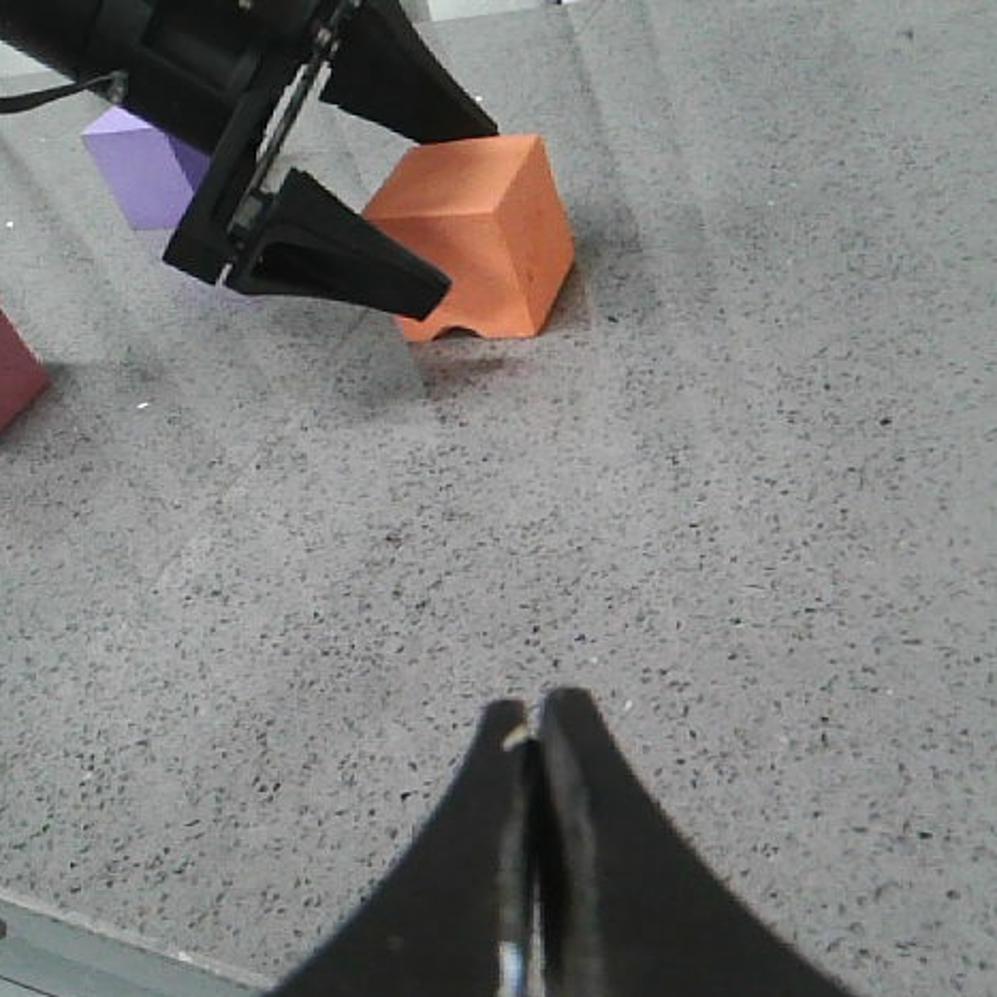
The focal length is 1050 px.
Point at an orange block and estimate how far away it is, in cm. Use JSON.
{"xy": [477, 203], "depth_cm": 39.8}
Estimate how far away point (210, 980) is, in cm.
26.7
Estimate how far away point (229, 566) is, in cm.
37.3
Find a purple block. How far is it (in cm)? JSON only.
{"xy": [152, 171], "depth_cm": 58.4}
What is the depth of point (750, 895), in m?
0.24
